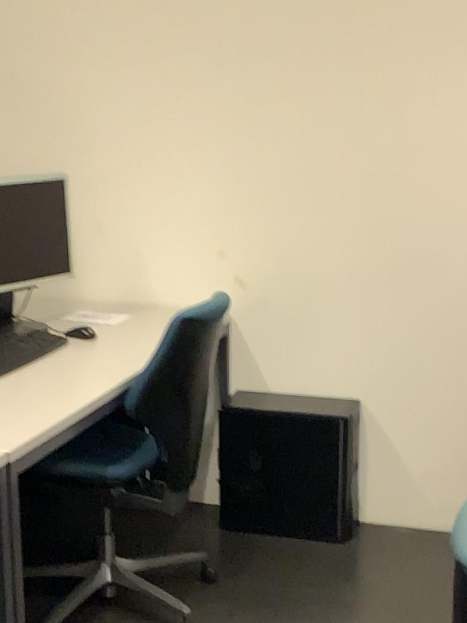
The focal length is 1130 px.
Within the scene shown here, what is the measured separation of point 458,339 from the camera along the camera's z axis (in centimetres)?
376

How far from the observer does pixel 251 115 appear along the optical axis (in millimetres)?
3838

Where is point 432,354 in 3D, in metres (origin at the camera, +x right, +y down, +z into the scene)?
(0.67, 0.15, 3.80)

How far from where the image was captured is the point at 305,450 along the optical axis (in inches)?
145

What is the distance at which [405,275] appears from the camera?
3.78 m

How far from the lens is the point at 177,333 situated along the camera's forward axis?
3.06 m

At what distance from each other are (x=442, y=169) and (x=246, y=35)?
2.56 ft

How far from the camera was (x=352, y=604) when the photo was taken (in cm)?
333

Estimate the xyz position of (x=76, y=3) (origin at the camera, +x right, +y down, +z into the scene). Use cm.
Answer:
(-53, -104, 395)

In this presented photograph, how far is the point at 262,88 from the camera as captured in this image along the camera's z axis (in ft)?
12.5

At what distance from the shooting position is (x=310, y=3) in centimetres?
370

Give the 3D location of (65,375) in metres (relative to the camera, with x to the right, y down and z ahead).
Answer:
(-0.45, 0.17, 3.02)

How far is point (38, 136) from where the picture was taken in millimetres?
4094
